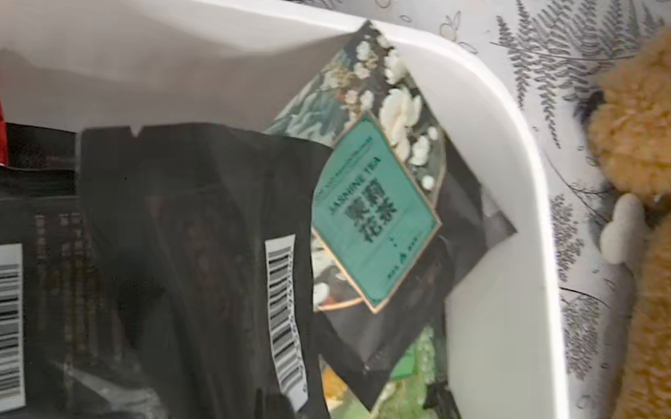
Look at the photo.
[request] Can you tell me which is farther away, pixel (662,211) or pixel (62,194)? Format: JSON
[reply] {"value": "pixel (662,211)"}
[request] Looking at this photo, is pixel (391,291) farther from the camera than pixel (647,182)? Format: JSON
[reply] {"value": false}
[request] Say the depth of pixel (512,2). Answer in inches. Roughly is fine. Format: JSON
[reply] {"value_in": 12}
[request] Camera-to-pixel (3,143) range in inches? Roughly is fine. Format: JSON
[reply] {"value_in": 6}
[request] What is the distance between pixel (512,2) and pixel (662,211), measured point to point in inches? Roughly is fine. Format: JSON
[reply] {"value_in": 5}
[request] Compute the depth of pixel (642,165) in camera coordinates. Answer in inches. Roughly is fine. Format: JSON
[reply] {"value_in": 12}
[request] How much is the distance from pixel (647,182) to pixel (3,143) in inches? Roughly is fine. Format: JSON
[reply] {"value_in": 12}
